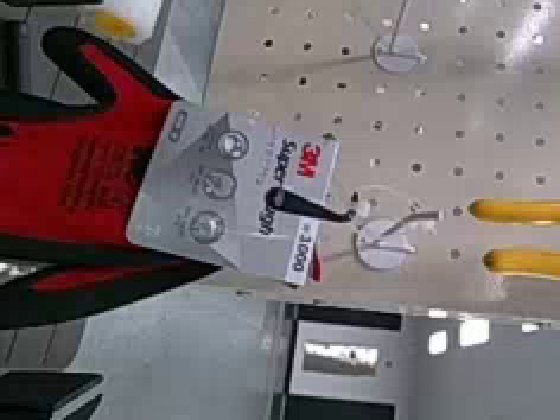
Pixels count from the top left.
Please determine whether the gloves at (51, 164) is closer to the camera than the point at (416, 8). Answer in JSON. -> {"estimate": true}
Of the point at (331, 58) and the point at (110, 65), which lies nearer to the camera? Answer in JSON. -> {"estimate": "point at (110, 65)"}
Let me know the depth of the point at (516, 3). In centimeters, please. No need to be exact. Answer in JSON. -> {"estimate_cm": 37}
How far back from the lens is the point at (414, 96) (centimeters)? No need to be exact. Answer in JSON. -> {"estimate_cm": 36}
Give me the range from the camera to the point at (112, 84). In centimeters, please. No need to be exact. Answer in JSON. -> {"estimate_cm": 27}
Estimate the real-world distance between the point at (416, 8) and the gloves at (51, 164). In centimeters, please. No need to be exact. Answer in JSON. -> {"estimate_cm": 28}
